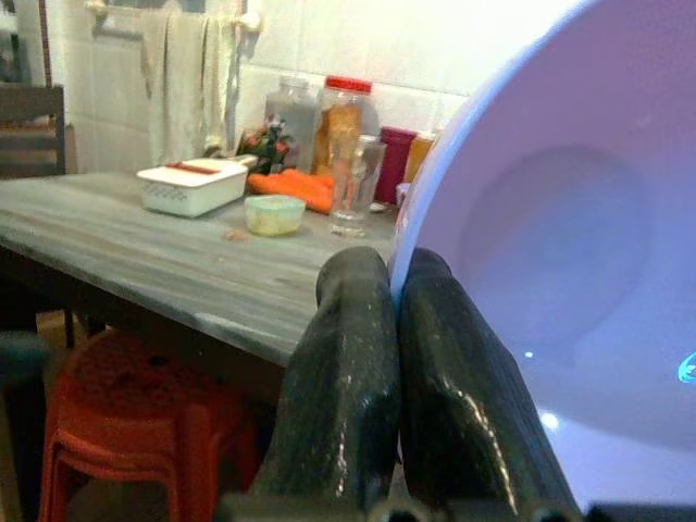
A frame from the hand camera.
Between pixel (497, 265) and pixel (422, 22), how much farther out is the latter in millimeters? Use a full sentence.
The offset in depth of pixel (422, 22) relative to pixel (497, 265) is 769 mm.
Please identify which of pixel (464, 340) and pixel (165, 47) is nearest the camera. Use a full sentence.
For pixel (464, 340) versus pixel (165, 47), closer to the camera is pixel (464, 340).
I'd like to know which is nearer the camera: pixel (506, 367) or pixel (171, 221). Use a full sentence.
Between pixel (171, 221) and pixel (506, 367), the nearer to the camera turns out to be pixel (506, 367).
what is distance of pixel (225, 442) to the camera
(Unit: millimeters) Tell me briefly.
The scene depth at pixel (225, 442) is 686 mm.
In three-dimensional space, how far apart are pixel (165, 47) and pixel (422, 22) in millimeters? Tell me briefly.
Straight-line distance, pixel (165, 47) to pixel (422, 22): 653 mm.
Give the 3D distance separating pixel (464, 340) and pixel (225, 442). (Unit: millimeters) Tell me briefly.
Pixel (464, 340) and pixel (225, 442) sit about 715 mm from each other.
